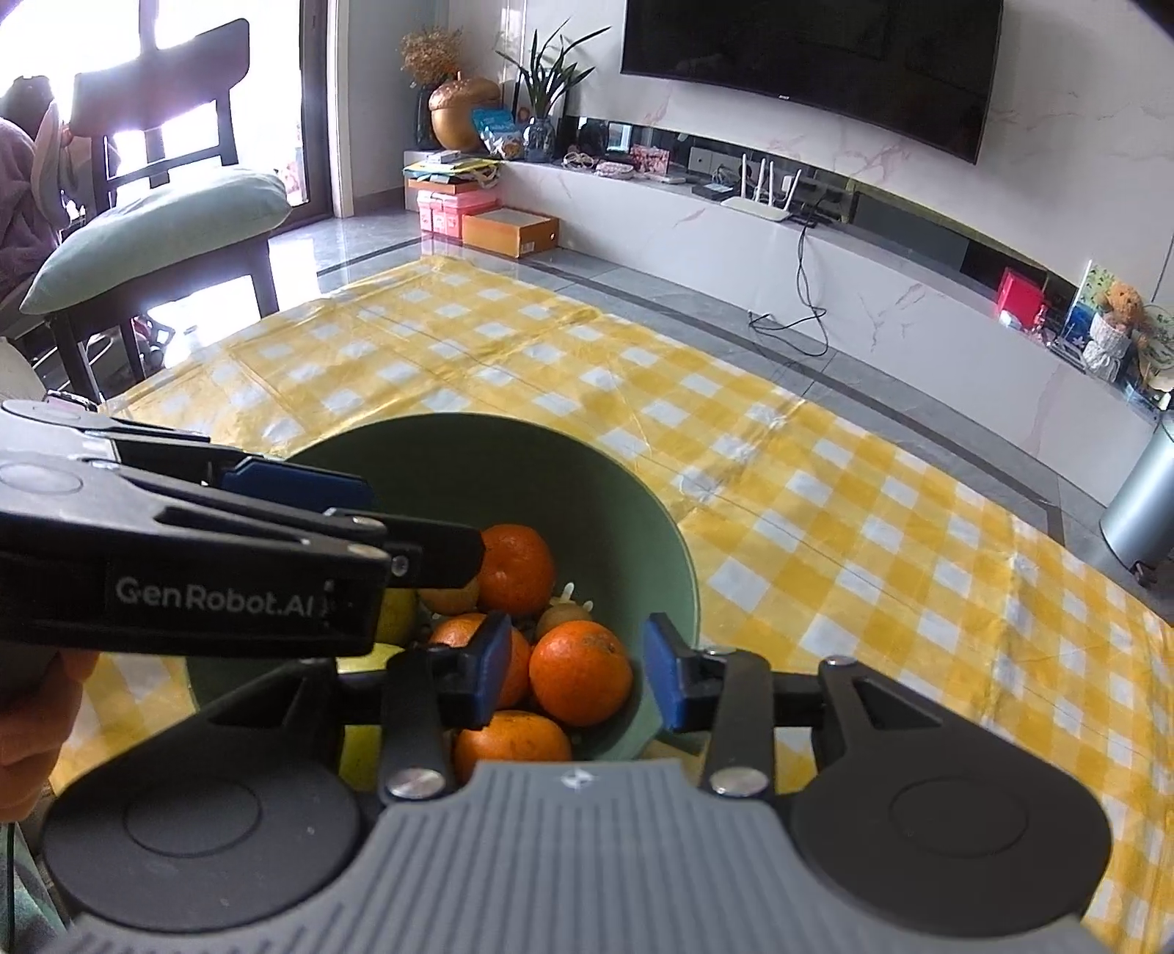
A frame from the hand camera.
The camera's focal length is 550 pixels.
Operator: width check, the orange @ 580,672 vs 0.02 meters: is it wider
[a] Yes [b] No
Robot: a
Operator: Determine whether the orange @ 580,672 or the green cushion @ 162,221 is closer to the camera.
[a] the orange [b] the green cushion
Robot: a
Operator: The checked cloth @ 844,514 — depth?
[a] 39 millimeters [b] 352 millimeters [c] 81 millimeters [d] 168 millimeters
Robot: b
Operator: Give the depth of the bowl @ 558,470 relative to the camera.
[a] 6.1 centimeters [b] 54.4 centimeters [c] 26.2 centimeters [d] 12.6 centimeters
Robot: c
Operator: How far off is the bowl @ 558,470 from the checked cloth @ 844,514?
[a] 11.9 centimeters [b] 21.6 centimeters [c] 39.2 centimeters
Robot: b
